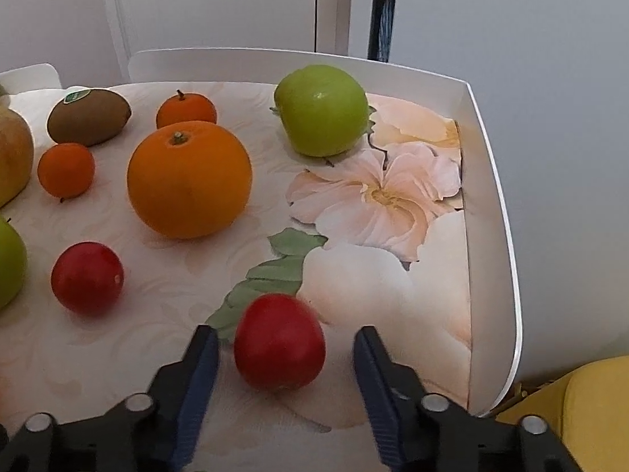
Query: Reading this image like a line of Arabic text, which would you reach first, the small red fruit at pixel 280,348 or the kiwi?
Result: the small red fruit
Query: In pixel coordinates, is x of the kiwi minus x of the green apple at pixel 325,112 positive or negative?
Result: negative
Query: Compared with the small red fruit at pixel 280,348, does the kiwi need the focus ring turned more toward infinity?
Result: yes
